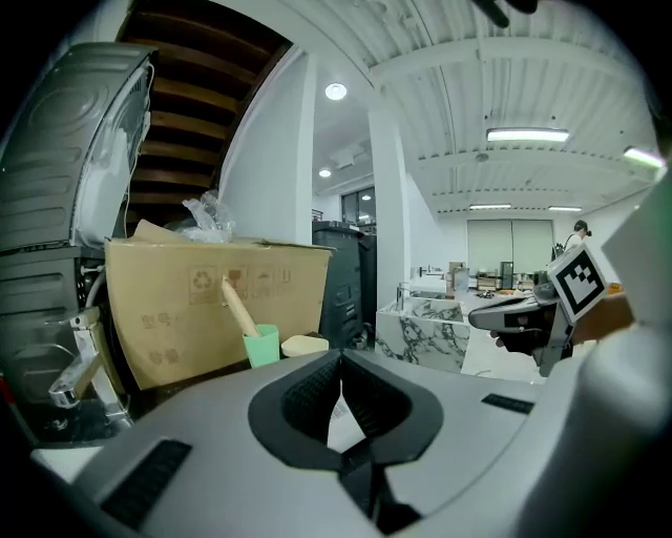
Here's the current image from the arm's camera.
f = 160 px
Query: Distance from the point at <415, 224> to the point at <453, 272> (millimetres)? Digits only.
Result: 2048
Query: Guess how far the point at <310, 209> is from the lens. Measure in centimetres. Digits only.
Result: 72.5
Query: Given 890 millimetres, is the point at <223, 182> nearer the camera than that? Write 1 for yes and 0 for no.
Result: 0
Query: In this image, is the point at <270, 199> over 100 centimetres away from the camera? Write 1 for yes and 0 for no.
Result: 0
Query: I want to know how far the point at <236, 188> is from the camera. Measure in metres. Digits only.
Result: 1.210
